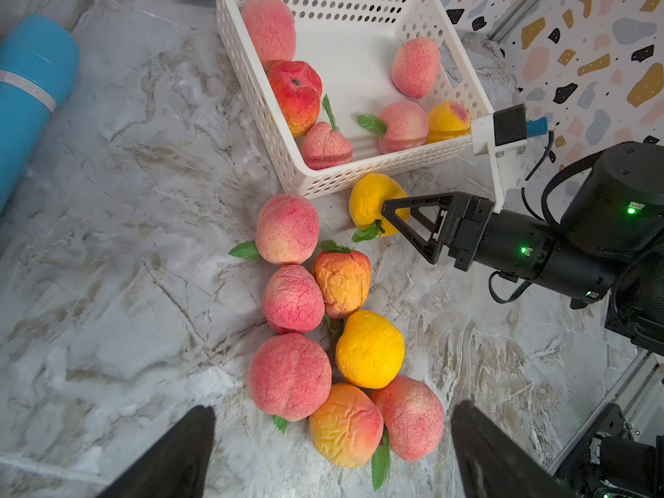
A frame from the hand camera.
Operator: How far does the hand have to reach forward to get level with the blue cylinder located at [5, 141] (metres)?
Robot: 0.170
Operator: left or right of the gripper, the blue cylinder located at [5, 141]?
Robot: left
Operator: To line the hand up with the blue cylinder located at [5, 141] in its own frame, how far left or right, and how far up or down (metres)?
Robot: 0.254 to the left / 0.067 up
